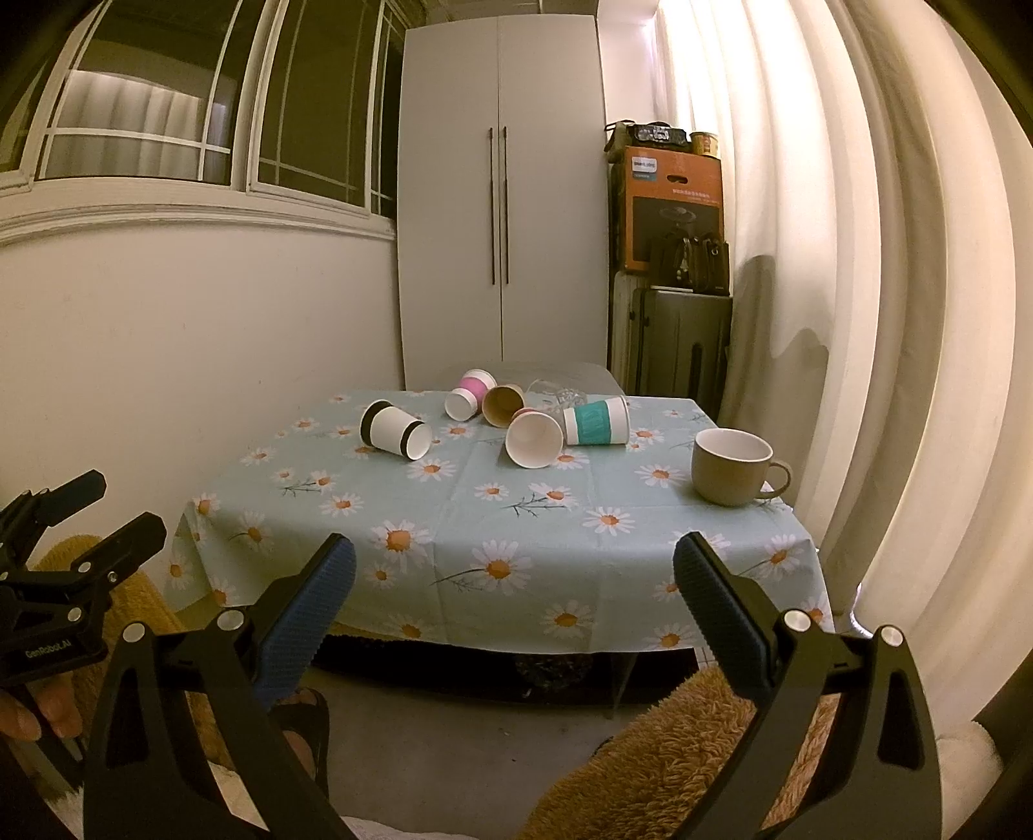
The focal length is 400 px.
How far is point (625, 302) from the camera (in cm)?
155.4
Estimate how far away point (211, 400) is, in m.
0.747
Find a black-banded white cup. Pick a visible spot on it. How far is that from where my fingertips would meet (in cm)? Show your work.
Where the fingertips would meet: at (514, 539), depth ≈ 12.9 cm
Black-banded white cup: at (396, 431), depth ≈ 52.9 cm
Forward = object depth - fingertip depth = 52.9 - 12.9 = 40.0 cm
Right of the fingertips ≈ -15.8 cm
Down from the fingertips ≈ -3.3 cm
Distance = √(forward² + right² + down²) = √(40.0² + (-15.8)² + (-3.3)²) = 43.1 cm
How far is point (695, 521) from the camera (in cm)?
38.6
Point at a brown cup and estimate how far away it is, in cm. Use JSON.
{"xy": [502, 404], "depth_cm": 65.3}
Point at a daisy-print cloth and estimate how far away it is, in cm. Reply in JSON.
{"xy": [491, 537], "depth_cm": 38.0}
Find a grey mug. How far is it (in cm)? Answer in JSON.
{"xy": [735, 467], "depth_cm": 37.8}
